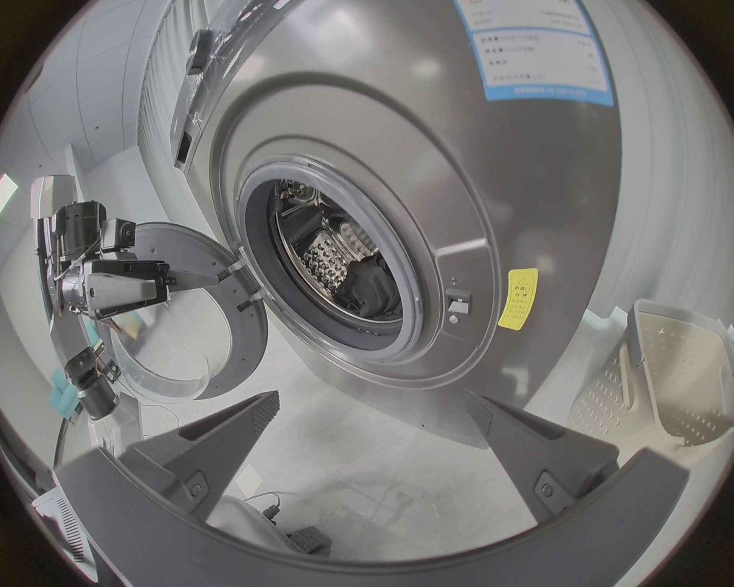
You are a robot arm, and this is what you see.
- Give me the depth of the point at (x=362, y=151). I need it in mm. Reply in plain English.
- Looks like 122 mm.
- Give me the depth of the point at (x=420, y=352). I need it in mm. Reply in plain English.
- Looks like 238 mm.
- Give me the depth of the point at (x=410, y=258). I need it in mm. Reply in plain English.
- Looks like 160 mm.
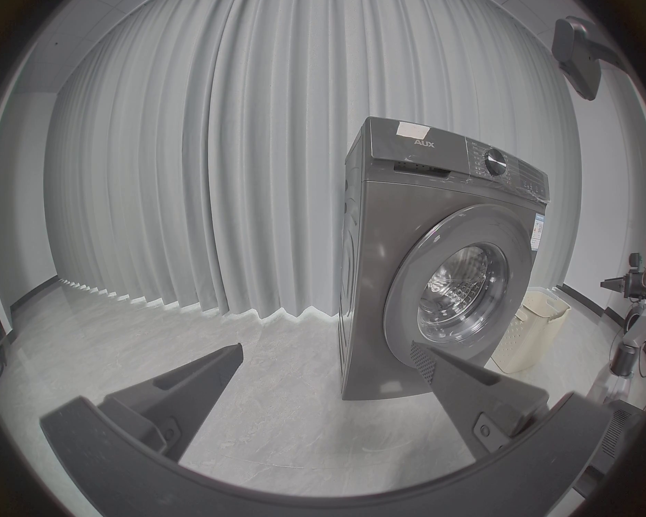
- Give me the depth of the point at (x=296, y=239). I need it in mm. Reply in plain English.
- Looks like 884 mm.
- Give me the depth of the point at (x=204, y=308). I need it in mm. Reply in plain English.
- Looks like 989 mm.
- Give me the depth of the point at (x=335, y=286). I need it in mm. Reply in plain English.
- Looks like 933 mm.
